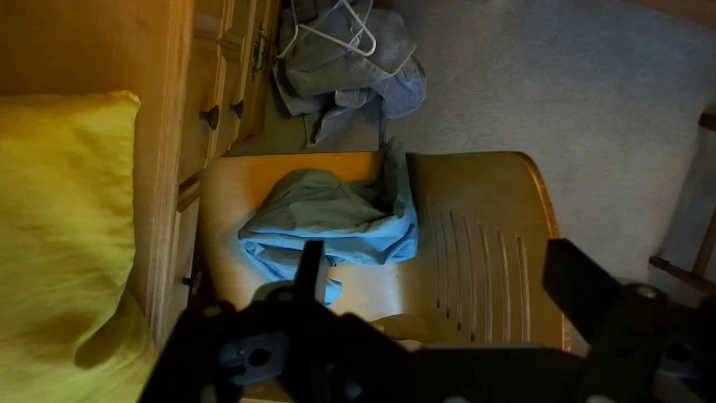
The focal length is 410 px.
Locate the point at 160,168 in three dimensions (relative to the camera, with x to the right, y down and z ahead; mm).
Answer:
(-197, -34, 405)

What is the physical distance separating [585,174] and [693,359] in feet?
4.189

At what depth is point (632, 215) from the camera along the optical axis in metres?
1.288

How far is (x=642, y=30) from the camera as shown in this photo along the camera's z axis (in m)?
1.121

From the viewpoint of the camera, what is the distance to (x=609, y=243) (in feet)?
4.310

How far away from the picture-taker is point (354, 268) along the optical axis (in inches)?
31.56

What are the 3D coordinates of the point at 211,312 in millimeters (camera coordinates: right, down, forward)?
(-38, 28, 105)

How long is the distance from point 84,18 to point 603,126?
126.6 centimetres

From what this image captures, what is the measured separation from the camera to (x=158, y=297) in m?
0.450

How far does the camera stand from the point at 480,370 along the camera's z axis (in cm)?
8.9

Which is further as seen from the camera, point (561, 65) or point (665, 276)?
point (665, 276)

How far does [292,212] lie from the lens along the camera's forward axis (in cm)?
67.5

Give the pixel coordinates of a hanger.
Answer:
(333, 40)

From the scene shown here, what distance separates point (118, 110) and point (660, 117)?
4.559 feet

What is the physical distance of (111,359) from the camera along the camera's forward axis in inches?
14.15

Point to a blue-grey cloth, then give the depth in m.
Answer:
(336, 224), 0.683 m

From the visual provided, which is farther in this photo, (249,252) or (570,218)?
(570,218)

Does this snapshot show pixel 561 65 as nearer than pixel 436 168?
No

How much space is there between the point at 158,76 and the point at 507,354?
1.288 feet
